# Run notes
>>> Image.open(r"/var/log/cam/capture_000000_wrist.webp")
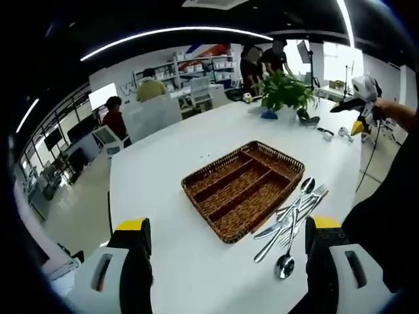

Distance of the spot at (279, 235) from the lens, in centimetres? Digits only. 29.3
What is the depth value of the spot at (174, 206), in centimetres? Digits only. 41.2
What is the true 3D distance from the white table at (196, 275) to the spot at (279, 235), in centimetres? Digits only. 22.5
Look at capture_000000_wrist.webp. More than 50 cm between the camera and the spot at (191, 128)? yes
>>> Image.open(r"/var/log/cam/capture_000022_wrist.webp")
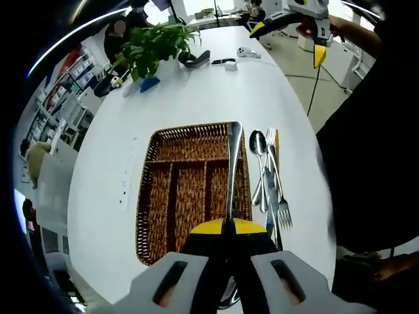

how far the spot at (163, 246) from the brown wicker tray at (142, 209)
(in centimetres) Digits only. 10.6
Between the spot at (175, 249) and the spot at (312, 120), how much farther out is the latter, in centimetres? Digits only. 91.2
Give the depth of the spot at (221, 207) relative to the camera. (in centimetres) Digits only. 29.5
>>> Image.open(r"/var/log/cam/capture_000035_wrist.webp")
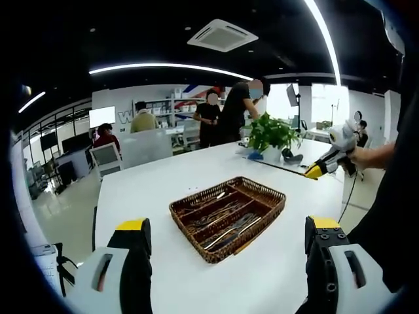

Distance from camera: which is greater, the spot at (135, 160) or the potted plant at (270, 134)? spot at (135, 160)
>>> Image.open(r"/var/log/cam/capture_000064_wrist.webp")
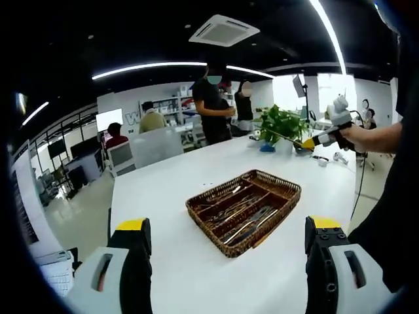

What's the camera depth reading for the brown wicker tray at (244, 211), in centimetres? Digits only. 39.8
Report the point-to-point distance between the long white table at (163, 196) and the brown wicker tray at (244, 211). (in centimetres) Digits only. 38.2
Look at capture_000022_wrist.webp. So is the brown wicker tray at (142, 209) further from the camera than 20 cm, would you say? yes
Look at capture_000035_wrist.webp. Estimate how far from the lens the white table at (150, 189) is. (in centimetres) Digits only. 62.4
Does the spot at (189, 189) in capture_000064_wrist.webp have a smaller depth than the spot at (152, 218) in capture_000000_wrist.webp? no
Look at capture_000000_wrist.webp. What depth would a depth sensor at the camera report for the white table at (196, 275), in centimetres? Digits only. 23.7
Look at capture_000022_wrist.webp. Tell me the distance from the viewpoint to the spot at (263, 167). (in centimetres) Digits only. 32.5
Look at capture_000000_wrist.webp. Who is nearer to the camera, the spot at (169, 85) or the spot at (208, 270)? spot at (208, 270)
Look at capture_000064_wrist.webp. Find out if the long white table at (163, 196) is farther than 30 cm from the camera yes
